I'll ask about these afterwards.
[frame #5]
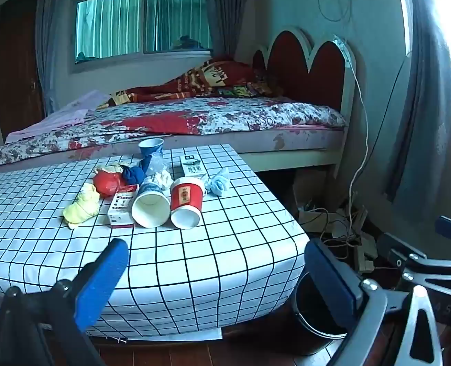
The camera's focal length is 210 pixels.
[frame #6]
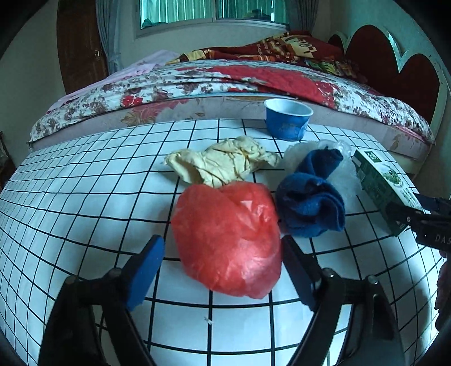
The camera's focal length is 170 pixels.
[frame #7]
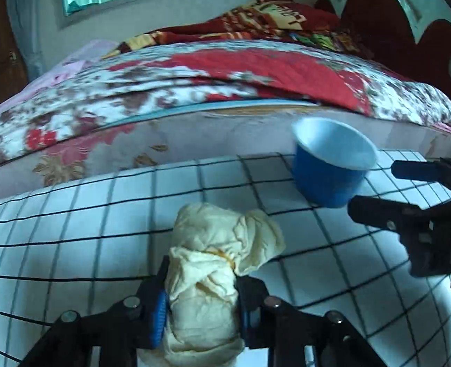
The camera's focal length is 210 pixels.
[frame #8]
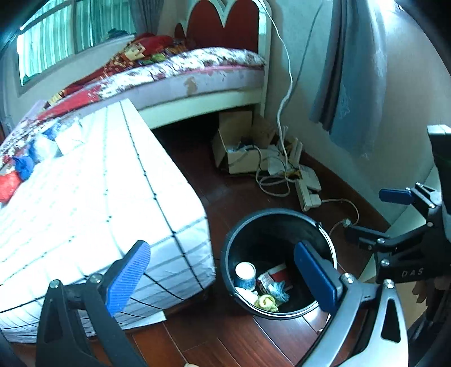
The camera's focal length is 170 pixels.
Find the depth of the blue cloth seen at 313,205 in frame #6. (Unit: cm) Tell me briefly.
Roughly 11.0 centimetres.
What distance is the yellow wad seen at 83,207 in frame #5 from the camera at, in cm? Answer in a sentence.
That's 35.5 centimetres.
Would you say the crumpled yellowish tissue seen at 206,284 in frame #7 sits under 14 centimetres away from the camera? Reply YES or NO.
YES
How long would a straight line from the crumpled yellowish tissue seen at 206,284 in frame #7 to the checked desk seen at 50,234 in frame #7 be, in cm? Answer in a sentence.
The distance is about 16.9 centimetres.
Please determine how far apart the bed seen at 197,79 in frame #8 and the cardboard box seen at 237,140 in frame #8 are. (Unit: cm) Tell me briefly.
approx 44.7 centimetres
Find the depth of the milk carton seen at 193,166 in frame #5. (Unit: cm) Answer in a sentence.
It's 51.1 centimetres away.
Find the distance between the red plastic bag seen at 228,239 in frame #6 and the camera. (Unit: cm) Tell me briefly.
Estimated at 9.2 centimetres.
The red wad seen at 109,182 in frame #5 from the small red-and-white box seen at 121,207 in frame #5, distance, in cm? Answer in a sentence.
It comes to 10.5 centimetres.
